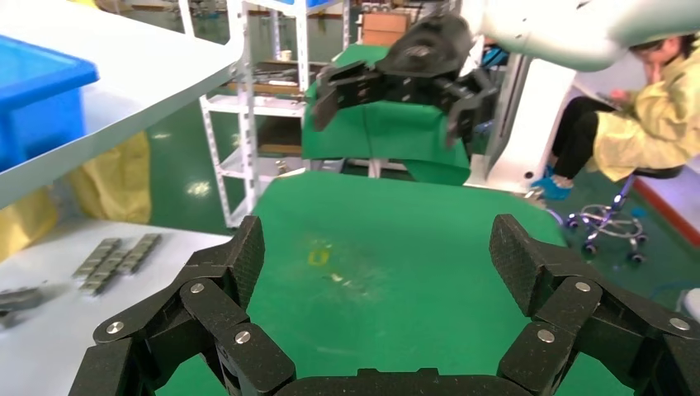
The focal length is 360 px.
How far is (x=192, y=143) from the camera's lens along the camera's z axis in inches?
105.99

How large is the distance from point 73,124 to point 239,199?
5.783 ft

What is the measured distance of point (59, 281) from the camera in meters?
0.657

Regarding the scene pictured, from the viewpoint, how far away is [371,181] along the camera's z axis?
2.643 feet

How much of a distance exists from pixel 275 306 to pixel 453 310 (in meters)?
0.255

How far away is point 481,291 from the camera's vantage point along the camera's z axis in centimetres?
55.1

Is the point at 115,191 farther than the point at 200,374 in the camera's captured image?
Yes

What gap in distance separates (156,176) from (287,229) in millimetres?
2014

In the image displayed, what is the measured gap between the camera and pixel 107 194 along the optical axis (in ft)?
2.581

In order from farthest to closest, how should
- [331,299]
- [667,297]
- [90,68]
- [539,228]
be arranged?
[667,297] → [539,228] → [331,299] → [90,68]

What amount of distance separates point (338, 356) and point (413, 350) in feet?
0.320

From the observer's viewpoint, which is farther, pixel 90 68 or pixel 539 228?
pixel 539 228

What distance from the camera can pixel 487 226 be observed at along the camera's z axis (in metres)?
0.691

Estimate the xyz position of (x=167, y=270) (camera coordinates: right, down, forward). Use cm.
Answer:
(-35.8, 13.2, 69.6)

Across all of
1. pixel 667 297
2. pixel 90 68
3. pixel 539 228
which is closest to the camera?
pixel 90 68

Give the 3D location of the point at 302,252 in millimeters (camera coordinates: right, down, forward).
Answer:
(-81, 84, 600)

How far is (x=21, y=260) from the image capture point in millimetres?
696

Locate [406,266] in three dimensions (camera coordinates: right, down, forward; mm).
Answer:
(90, 105, 586)

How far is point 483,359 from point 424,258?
18.9 cm

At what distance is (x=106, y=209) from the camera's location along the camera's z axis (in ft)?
2.661

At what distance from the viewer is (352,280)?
1.824 feet

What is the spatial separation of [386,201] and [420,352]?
343mm

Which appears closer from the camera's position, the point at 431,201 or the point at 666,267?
the point at 431,201
